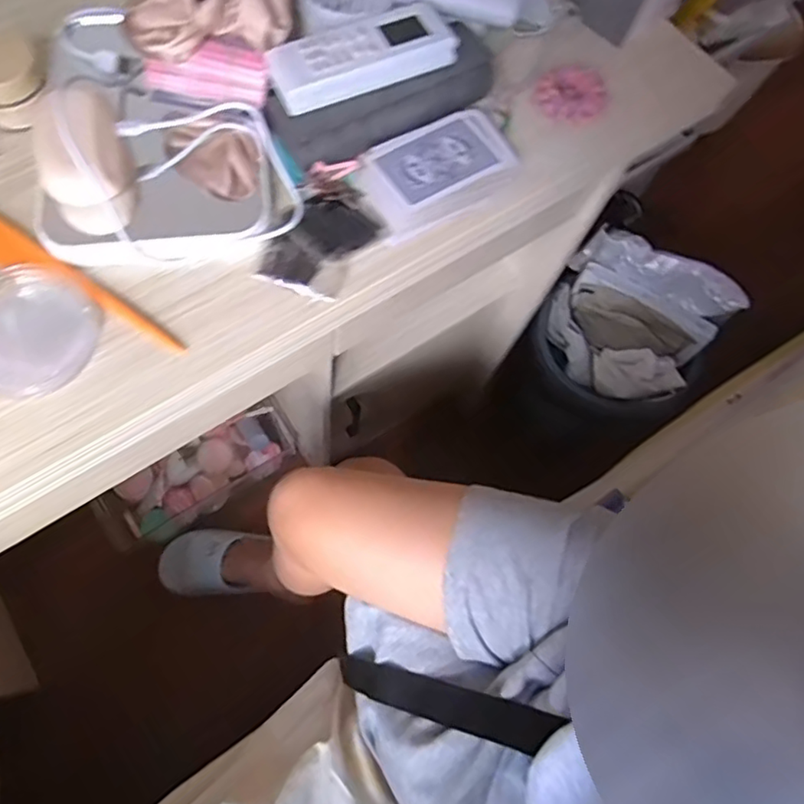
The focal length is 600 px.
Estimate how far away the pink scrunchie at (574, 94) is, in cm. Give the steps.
Endpoints: (531, 95), (608, 95)
Actual size ≈ 5.8 cm
Size in pixels = 608 − 531 = 77 px
Depth = focal length × actual size ÷ size in pixels = 600 × 5.8 ÷ 77 = 45.2 cm
